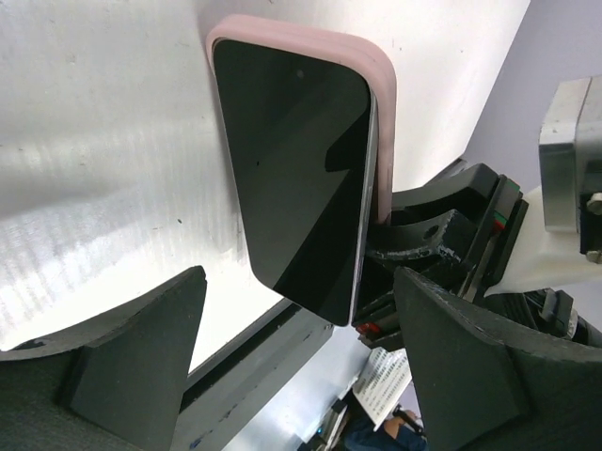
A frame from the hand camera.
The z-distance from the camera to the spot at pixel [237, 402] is 34.1 cm.
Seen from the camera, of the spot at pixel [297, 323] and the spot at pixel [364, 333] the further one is the spot at pixel [297, 323].
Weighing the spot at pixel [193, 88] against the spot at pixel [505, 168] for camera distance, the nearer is the spot at pixel [193, 88].
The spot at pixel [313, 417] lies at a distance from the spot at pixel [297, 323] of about 43.4 cm.
